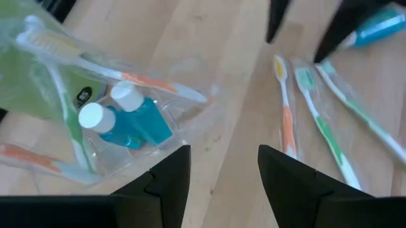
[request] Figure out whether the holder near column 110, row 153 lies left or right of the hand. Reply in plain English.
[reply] Horizontally, the holder near column 110, row 153 is offset from the gripper to the left.
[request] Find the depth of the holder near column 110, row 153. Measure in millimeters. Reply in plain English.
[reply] The image puts the holder near column 110, row 153 at a depth of 255 millimetres.
